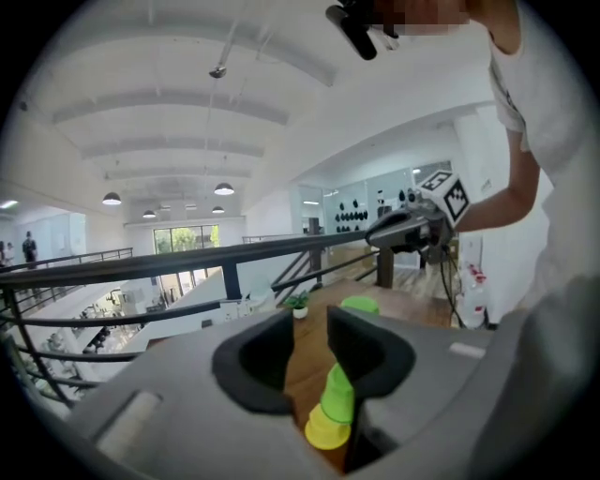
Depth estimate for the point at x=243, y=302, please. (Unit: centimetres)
38.0 centimetres.

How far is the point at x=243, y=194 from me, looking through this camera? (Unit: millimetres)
5299 millimetres.

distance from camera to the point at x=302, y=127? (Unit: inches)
94.1 inches.

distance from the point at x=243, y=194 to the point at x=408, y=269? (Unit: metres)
6.100 metres.

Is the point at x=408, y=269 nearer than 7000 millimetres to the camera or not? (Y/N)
Y.

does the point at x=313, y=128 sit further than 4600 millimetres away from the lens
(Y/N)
N.

